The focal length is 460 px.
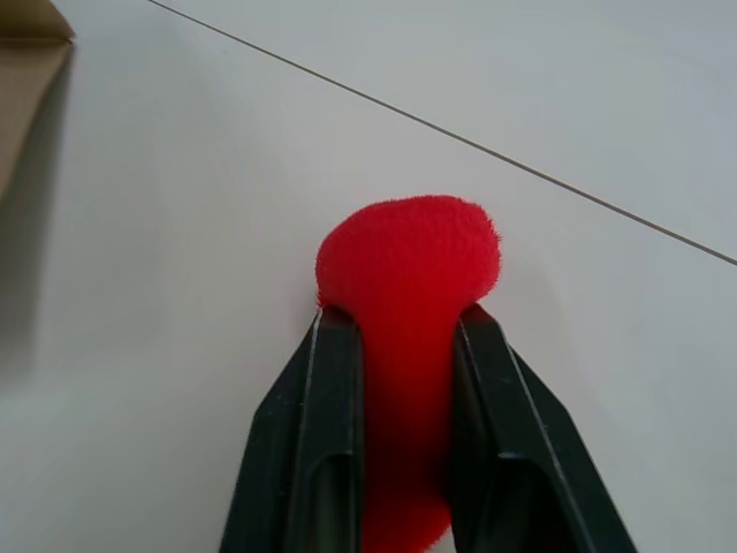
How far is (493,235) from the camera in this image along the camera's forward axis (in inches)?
3.30

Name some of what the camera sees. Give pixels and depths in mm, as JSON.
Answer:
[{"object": "small red plush toy", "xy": [409, 259], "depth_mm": 74}]

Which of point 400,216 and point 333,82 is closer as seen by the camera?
point 400,216

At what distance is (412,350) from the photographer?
2.80 inches

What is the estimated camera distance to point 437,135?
0.622 feet

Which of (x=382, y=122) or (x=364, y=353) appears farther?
(x=382, y=122)

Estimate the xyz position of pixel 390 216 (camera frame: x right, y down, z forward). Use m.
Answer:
(0.005, -0.010, 0.080)

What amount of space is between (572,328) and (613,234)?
52 millimetres

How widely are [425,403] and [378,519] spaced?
0.020m

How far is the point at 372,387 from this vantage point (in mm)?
71

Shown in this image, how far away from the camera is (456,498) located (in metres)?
0.068

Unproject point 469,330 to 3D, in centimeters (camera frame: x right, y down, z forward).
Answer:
(1.7, 0.9, 7.3)

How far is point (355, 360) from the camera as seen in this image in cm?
6.6

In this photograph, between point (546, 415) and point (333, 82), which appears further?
point (333, 82)

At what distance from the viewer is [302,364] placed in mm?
68

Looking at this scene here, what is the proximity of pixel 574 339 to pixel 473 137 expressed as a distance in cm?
10.1

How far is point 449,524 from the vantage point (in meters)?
0.073
